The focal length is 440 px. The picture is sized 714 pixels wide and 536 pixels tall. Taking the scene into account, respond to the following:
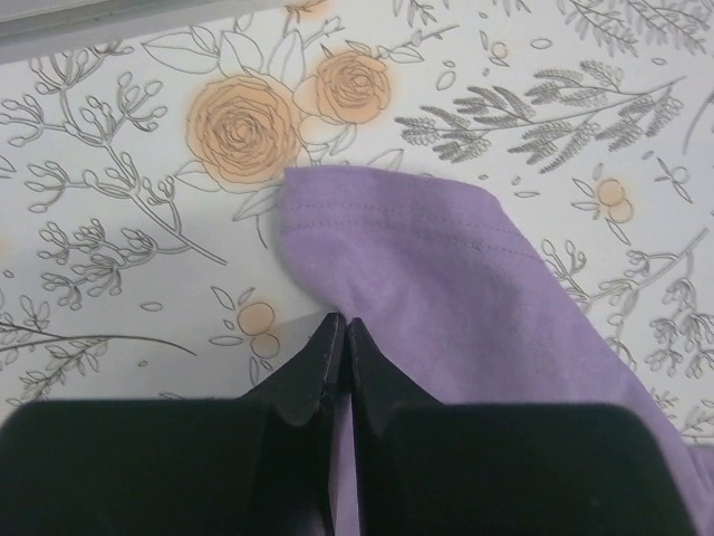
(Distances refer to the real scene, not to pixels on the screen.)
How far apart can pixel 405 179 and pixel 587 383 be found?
0.089 meters

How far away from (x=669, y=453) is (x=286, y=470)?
0.509 ft

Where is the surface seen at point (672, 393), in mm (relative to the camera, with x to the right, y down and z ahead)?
(123, 46, 164)

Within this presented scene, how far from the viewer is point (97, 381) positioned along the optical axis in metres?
0.145

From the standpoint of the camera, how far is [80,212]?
0.144m

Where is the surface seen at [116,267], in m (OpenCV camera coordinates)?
(-0.077, -0.002, 0.145)

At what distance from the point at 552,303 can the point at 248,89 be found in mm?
124

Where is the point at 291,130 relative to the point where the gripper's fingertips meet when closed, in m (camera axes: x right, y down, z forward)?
(-0.018, -0.067, 0.001)

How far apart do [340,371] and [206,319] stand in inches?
2.75

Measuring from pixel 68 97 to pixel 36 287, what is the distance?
64mm

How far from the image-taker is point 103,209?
0.145 metres

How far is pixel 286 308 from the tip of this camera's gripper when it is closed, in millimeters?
21

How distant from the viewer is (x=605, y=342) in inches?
5.75

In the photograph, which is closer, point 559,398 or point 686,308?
point 559,398

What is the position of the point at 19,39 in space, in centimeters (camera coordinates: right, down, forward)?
(-10.8, -7.6, 14.2)

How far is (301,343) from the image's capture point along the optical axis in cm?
15.1

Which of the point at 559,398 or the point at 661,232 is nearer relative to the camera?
the point at 559,398

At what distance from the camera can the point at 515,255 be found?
0.453ft

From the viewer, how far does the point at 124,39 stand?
145 millimetres

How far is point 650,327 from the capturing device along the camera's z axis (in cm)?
16.3

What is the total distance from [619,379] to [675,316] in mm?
43

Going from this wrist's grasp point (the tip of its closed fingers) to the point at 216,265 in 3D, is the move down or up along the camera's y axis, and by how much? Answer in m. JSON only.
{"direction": "up", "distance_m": 0.020}

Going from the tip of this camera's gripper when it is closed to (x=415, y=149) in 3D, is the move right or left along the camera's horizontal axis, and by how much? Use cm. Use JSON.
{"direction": "right", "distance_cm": 2.5}

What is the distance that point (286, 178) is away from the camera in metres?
0.146
